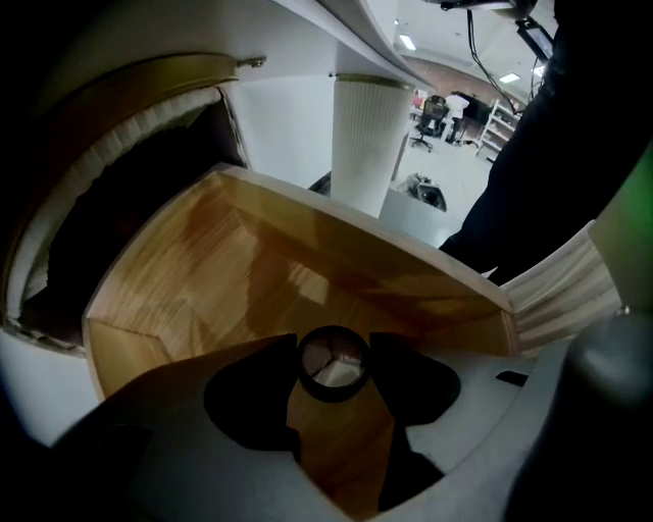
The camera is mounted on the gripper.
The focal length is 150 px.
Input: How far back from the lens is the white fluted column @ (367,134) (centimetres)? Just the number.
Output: 41.4
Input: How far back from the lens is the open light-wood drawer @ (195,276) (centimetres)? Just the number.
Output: 15.4
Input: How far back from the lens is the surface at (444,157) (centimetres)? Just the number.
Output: 232.3
